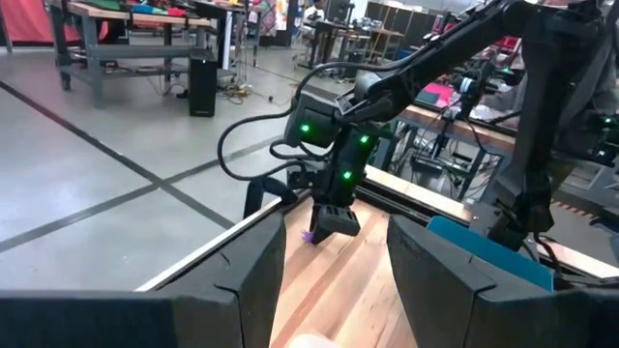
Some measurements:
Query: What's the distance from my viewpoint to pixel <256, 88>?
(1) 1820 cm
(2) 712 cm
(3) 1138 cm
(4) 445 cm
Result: 4
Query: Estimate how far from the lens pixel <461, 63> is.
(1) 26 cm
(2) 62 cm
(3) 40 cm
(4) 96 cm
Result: 3
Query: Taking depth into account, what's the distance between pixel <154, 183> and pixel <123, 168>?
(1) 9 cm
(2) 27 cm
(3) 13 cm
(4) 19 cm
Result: 2
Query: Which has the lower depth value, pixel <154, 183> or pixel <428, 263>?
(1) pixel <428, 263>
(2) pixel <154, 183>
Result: 1
